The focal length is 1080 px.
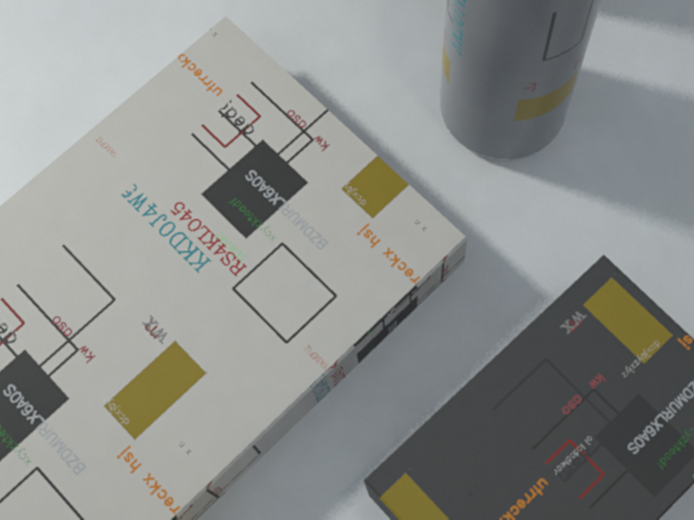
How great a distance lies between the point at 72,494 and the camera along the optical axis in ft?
1.255

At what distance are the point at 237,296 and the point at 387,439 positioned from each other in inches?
3.09

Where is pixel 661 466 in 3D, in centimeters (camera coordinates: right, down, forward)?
(10.4, 6.8, 35.3)

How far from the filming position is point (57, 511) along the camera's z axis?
381 millimetres

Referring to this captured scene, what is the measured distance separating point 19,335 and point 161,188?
0.249ft

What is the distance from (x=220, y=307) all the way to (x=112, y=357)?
1.69 inches

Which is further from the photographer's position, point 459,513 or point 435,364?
point 435,364

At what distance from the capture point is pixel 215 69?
433 millimetres

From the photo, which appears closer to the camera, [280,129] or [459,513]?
[459,513]

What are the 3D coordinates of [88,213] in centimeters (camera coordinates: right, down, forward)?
(-9.9, -1.8, 41.6)

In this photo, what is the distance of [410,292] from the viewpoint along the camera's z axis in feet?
1.312

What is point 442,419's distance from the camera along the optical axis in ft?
1.189

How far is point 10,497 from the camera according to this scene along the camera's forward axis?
38.3 cm

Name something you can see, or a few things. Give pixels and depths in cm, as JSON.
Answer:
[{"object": "box", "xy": [574, 419], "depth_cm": 36.0}]

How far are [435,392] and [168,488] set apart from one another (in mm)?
106

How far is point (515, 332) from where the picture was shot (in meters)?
0.420

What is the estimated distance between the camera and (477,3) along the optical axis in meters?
0.341
